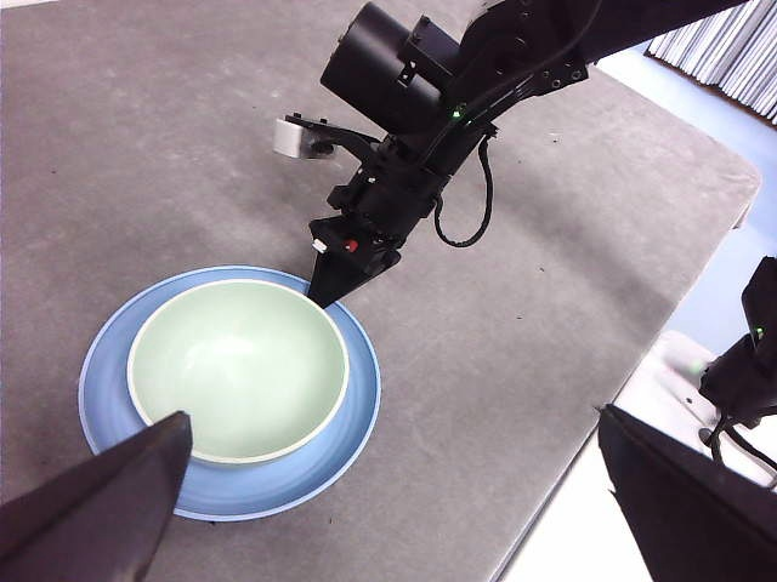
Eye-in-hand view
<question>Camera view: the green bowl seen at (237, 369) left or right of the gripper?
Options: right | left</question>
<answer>left</answer>
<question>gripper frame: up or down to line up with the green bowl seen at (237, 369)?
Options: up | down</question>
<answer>down</answer>
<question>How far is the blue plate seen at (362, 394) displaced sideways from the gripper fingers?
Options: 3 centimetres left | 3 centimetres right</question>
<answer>3 centimetres left</answer>
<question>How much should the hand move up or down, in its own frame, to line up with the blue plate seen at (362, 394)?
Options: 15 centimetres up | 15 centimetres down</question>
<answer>15 centimetres down</answer>
